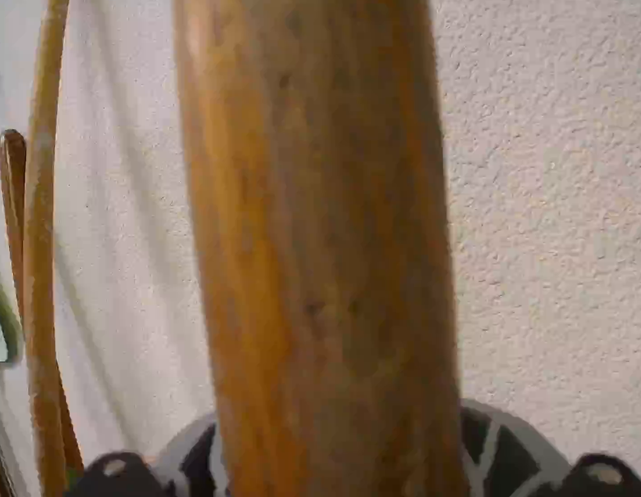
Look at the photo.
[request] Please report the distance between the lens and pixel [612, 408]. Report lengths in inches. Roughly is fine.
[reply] Pixel [612, 408] sits 8 inches from the camera.
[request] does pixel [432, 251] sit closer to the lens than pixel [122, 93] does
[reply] yes
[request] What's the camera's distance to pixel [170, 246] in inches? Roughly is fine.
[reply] The scene depth at pixel [170, 246] is 16 inches.
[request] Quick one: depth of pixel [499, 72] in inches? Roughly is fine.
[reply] Pixel [499, 72] is at a depth of 9 inches.
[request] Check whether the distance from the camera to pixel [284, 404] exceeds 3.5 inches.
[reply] no
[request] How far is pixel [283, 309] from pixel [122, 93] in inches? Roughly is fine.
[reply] The distance separating pixel [283, 309] and pixel [122, 93] is roughly 17 inches.
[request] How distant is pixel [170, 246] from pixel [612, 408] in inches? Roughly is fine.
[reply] The distance separating pixel [612, 408] and pixel [170, 246] is roughly 14 inches.
